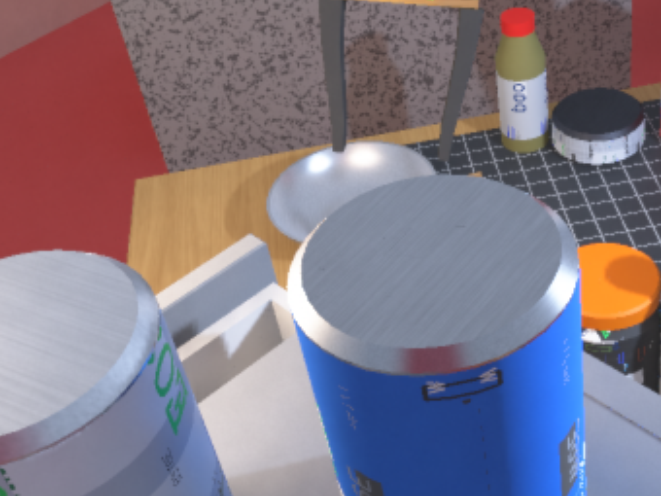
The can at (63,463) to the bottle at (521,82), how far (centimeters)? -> My estimate is 75 cm.
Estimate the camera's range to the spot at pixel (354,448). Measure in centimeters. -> Its depth is about 27 cm.
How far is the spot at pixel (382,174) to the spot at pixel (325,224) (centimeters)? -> I get 70 cm.
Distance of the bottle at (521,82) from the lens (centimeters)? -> Looks like 94 cm.
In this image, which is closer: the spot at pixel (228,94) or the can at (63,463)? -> The closer one is the can at (63,463).
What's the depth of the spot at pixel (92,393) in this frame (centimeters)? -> That's 25 cm.
